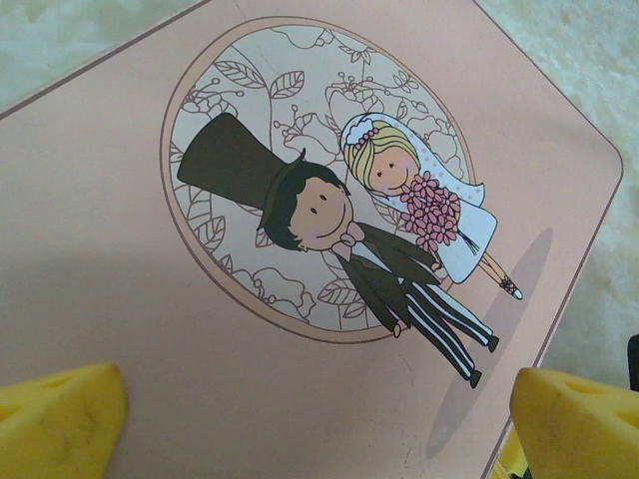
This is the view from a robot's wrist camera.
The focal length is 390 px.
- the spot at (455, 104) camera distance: 16 cm
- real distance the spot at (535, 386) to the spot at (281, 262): 7 cm
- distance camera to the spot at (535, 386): 8 cm
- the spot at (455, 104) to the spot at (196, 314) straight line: 13 cm
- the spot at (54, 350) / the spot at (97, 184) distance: 4 cm
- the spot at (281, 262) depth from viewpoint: 12 cm
